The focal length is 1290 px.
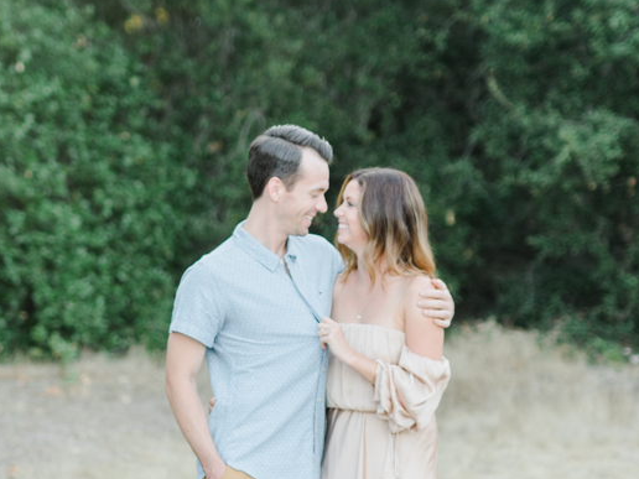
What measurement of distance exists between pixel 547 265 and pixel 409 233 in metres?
9.37

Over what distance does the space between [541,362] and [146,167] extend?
4.40 meters

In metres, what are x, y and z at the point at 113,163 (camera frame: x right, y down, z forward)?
(-2.10, -0.77, 13.07)

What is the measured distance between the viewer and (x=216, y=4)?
13047 mm

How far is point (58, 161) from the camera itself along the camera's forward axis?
12607mm

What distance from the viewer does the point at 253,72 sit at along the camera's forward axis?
517 inches

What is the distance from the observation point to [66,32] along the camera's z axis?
495 inches

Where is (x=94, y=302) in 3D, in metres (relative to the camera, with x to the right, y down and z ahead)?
(-2.23, 0.63, 12.67)

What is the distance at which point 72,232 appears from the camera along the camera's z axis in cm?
1239

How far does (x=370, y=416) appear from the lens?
413 cm

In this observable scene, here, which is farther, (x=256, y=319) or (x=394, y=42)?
(x=394, y=42)

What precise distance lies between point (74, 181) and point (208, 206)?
1523 millimetres

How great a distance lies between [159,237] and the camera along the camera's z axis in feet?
43.1

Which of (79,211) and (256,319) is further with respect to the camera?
(79,211)

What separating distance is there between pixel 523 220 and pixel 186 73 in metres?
3.80

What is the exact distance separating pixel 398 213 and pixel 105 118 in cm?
911

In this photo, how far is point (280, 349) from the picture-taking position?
4063 mm

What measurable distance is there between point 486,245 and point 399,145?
1409mm

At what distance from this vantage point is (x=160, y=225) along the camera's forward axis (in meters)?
13.2

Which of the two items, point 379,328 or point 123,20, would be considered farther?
point 123,20

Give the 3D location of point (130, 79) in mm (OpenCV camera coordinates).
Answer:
(-1916, -1612, 13053)
